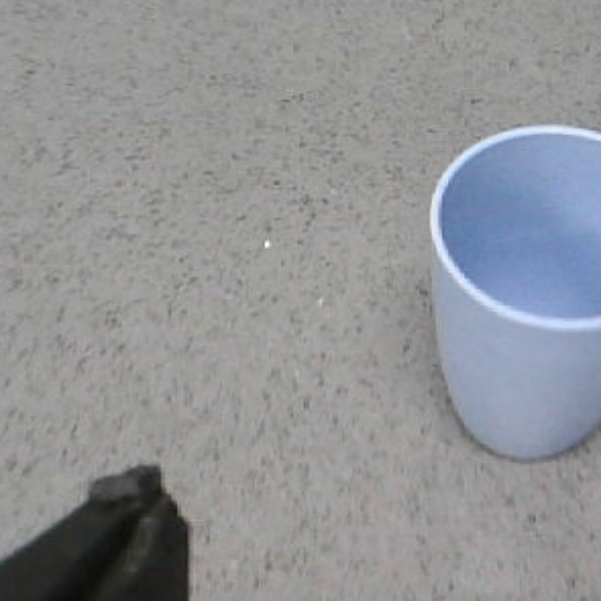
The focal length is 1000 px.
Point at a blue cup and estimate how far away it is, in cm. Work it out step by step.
Position in the image: (561, 227)
Edges: (556, 127), (571, 447)
Size in the image = √((571 − 556)² + (447 − 127)²) = 320 px
Physical size ≈ 11.2 cm
Distance = focal length × physical size / size in the image = 1000 × 11.2 / 320 = 35.0 cm
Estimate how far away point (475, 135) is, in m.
0.470
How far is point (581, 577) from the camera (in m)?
0.345
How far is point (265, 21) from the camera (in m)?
0.515
